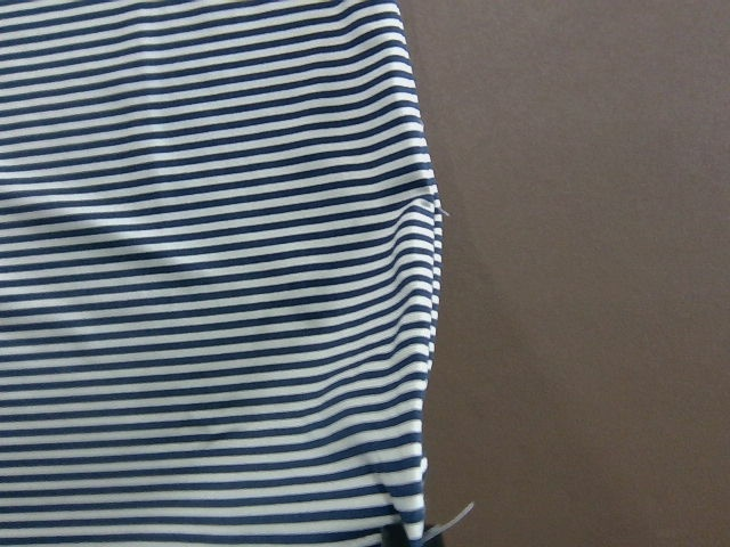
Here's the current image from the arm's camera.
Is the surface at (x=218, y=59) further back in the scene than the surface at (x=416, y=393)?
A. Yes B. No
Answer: A
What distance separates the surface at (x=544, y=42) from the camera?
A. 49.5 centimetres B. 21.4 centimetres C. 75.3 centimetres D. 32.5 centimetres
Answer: B
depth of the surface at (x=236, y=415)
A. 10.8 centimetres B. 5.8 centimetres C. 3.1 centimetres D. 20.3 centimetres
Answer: D
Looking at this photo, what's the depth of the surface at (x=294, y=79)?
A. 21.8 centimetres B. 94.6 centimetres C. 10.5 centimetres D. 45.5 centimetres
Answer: A
